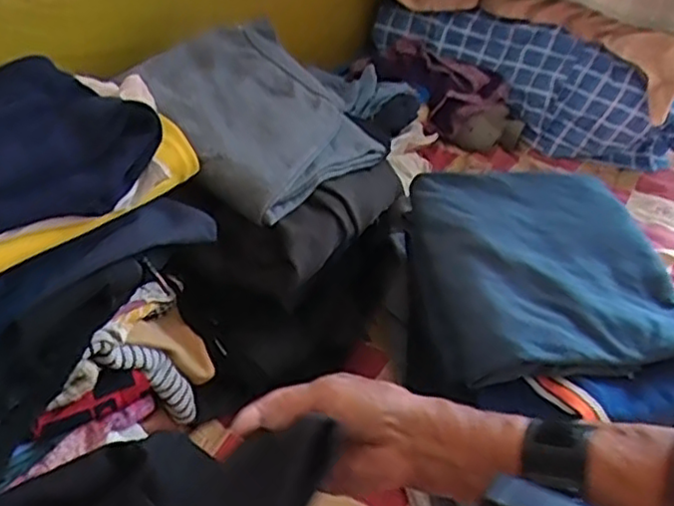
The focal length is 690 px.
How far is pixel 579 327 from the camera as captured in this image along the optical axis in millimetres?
608

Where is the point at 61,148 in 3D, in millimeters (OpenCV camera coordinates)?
(-202, -76, 508)

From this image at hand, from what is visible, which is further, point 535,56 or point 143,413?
point 535,56

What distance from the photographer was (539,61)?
46.34 inches

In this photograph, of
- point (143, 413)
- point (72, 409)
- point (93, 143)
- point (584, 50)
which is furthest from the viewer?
point (584, 50)

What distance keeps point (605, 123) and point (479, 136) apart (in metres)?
0.209

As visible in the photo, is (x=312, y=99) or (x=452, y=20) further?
(x=452, y=20)

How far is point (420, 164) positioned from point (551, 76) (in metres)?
0.298

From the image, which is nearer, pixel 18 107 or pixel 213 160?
pixel 18 107

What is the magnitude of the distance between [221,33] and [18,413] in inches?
18.98

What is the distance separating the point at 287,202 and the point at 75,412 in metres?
0.280

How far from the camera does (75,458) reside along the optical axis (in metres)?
0.585

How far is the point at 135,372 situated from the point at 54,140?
0.714 feet

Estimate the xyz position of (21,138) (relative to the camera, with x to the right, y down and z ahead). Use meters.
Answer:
(-0.228, -0.083, 0.502)

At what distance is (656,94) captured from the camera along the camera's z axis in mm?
1110

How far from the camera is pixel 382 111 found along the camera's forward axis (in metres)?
1.064

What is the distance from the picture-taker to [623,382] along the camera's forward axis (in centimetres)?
58.5

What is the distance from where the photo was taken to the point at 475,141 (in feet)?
4.051

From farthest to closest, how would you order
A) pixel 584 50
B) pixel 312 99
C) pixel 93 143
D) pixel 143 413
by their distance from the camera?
pixel 584 50 → pixel 312 99 → pixel 143 413 → pixel 93 143

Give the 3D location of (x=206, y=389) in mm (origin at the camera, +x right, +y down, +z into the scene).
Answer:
(-132, 139, 703)

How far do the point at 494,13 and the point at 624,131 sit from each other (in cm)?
29.6

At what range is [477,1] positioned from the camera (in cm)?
116.7

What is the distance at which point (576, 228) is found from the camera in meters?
0.707
